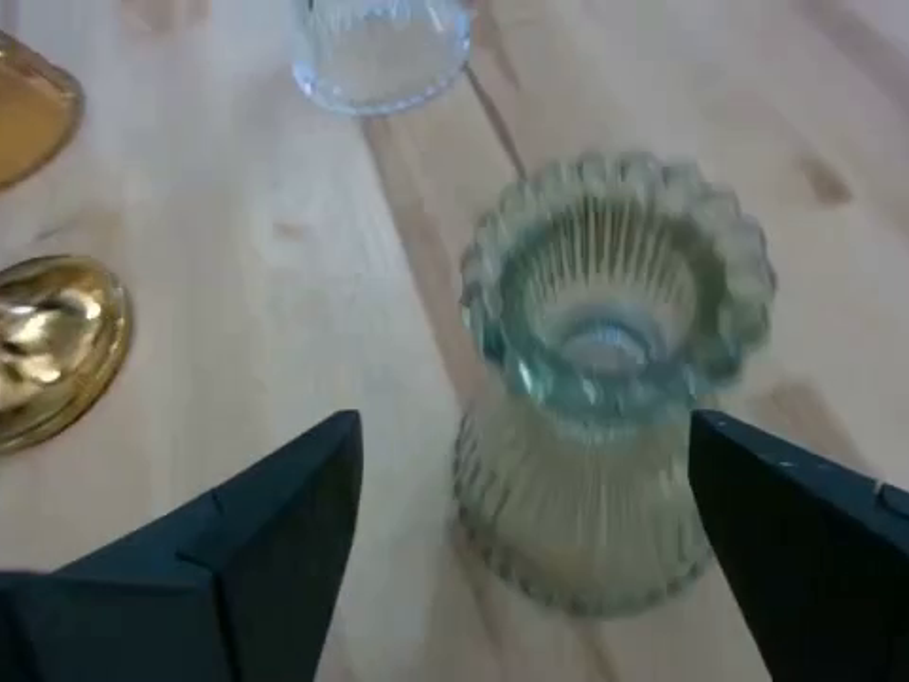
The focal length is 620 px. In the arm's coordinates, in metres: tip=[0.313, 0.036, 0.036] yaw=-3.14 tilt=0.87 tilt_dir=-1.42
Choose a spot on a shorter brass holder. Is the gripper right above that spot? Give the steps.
Shorter brass holder: pixel (23, 351)
Where the gripper would land: (553, 487)
Error right in the image ≈ -0.151 m
Error up in the image ≈ 0.044 m
Image right, in the arm's axes = (cos(yaw), sin(yaw)) = (cos(-3.14), sin(-3.14)) = (-1.000, -0.002)
Image up, in the arm's axes = (-sin(yaw), cos(yaw)) = (0.002, -1.000)
Move = error right · image right + error up · image up = -0.151 · (-1.000, -0.002) + 0.044 · (0.002, -1.000) = (0.151, -0.044) m
Target = tip + move = (0.313, 0.036) + (0.151, -0.044) = (0.464, -0.008) m
Length of the move = √(0.151² + (-0.044)²) = 0.157 m
Lined up (within 0.02 m)? 0.157 ≥ 0.02, so no
